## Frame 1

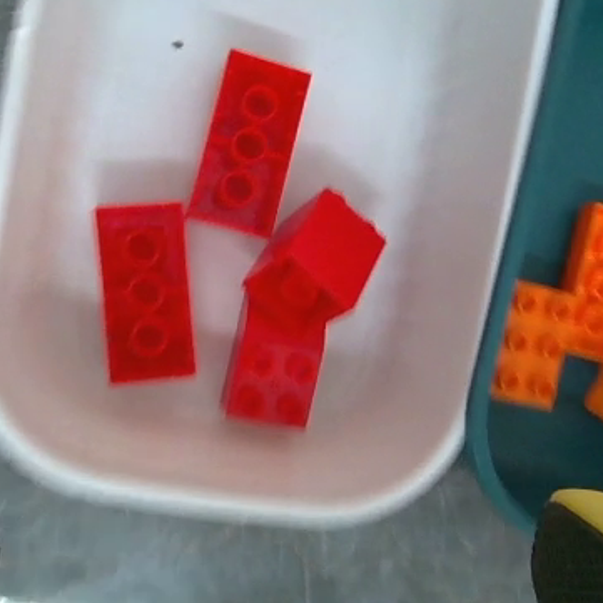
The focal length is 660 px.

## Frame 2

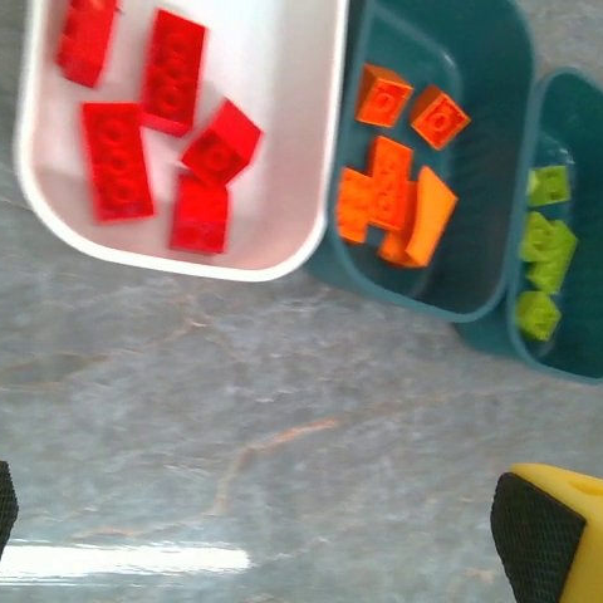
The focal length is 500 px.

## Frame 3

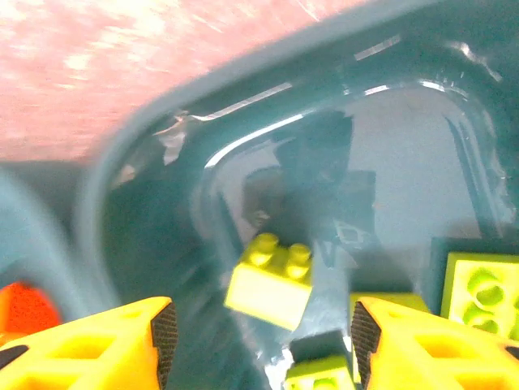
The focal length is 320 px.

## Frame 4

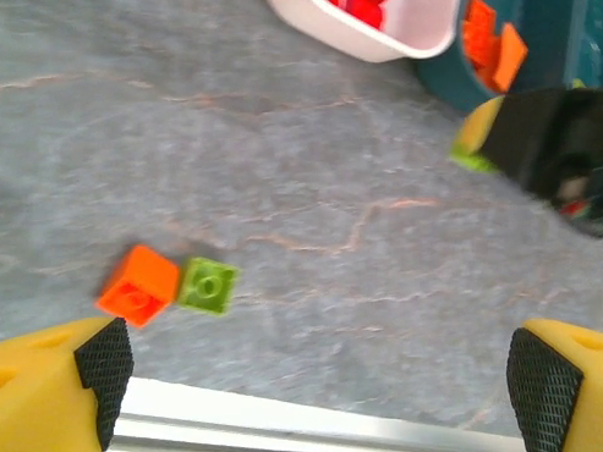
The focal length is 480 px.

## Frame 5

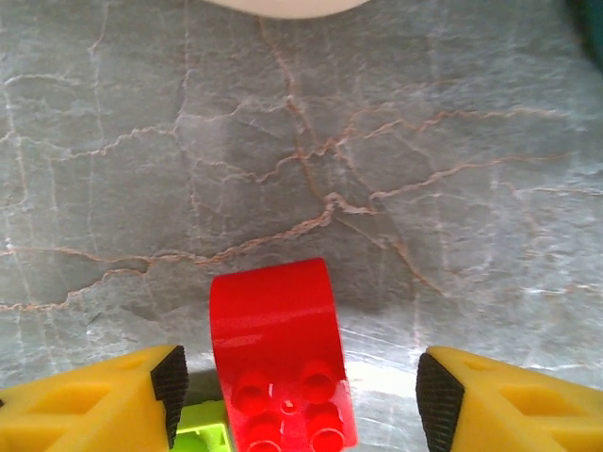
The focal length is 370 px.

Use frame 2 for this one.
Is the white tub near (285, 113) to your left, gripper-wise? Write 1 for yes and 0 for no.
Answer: 0
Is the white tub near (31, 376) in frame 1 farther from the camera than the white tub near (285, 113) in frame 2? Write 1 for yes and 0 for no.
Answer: 0
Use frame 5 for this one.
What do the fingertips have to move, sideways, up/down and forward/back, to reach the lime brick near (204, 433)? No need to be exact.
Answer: 1 inch to the left, 1 inch down, 0 inches forward
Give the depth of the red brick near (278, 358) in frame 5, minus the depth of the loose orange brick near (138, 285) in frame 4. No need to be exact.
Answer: -7 inches
